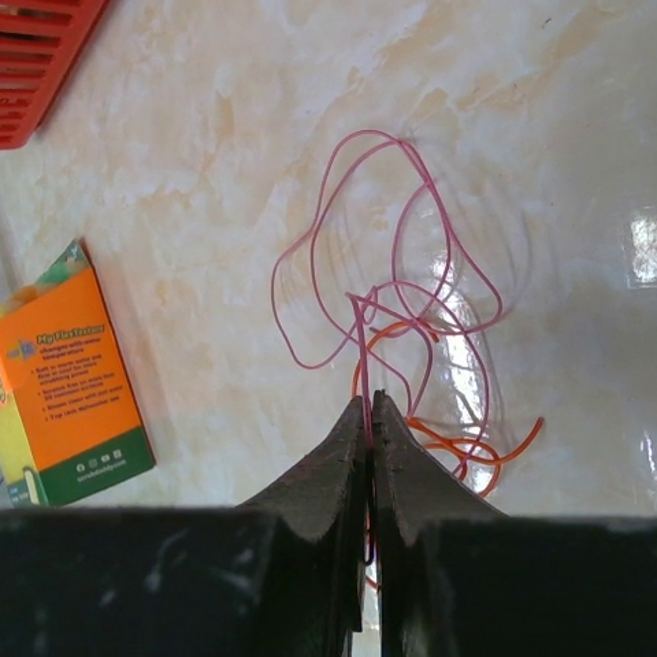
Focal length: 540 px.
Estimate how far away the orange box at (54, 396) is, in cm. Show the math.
Physical span ≈ 12.9 cm
Edges: (21, 291), (86, 494)
Apparent span = √((86 - 21)² + (494 - 291)²) = 213 px
Distance from the camera = focal length × physical span / apparent span = 540 × 12.9 / 213 = 32.7 cm
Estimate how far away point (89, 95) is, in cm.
31.1
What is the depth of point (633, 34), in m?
0.14
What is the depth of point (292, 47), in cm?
20.8
